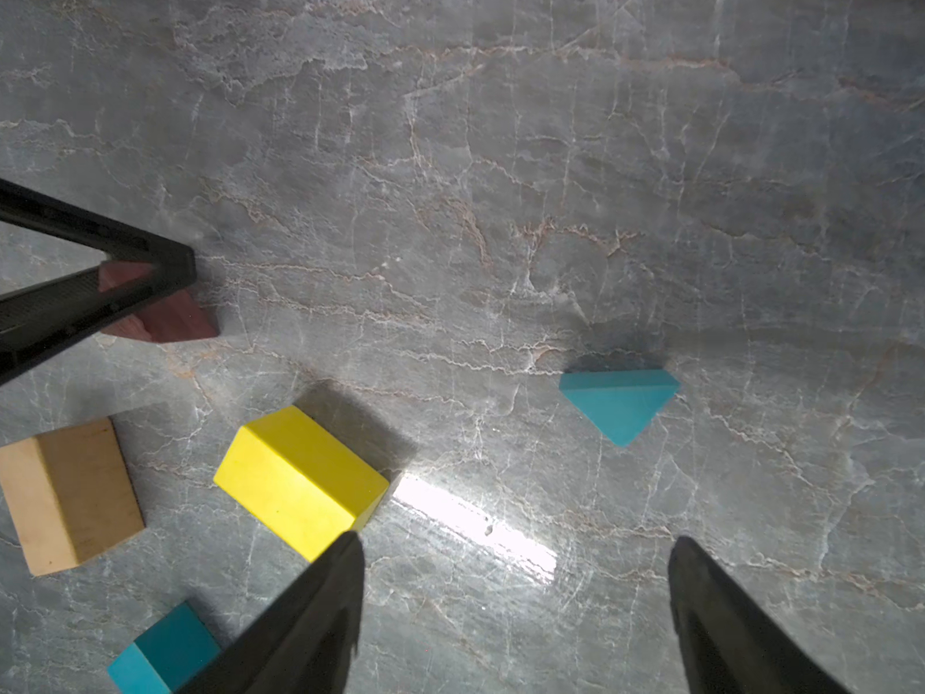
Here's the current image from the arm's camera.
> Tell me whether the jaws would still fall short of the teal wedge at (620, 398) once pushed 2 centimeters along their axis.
yep
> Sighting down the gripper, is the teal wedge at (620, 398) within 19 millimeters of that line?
nope
